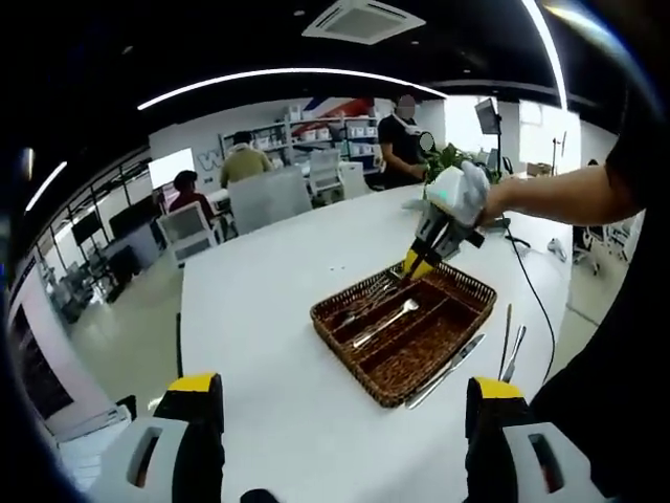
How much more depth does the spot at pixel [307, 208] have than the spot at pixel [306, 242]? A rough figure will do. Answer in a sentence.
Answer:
The additional distance from the camera to the spot at pixel [307, 208], beyond the spot at pixel [306, 242], is 402 millimeters.
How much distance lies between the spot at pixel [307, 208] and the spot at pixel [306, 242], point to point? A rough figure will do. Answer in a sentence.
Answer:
The direct distance between the spot at pixel [307, 208] and the spot at pixel [306, 242] works out to 487 millimeters.
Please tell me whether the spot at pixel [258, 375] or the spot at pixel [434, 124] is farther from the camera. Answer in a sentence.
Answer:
Comparing how far the spot at pixel [258, 375] and the spot at pixel [434, 124] are from the camera, the farther is the spot at pixel [434, 124].
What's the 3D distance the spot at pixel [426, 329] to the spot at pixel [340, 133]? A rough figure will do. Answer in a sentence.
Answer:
The distance separating the spot at pixel [426, 329] and the spot at pixel [340, 133] is roughly 3991 millimeters.
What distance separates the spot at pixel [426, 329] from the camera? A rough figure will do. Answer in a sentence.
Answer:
In this image, the depth of the spot at pixel [426, 329] is roughly 424 millimeters.
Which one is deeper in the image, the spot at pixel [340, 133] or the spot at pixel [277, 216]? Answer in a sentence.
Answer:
Depth comparison of the spot at pixel [277, 216] and the spot at pixel [340, 133]: the farther is the spot at pixel [340, 133].
